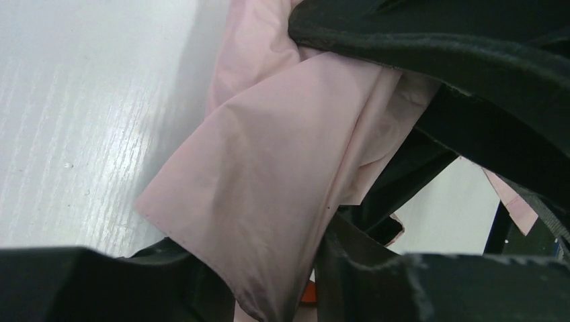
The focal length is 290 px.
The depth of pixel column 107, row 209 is 14 cm.
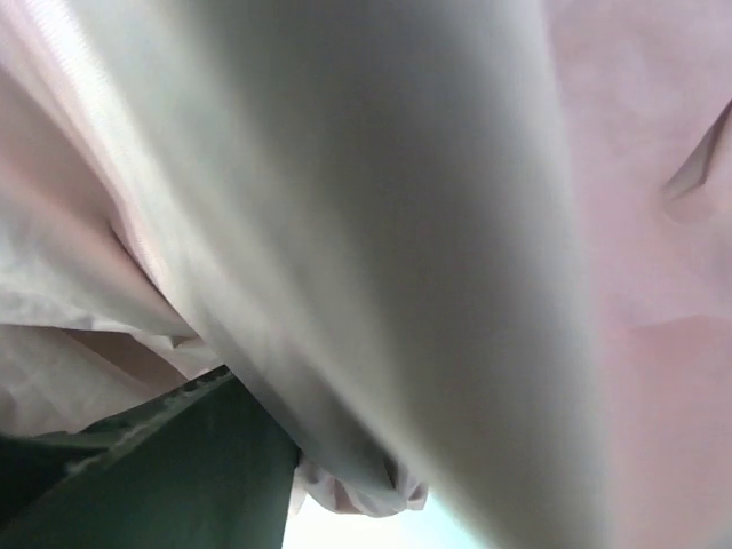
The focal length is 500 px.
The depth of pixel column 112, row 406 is 13 cm.
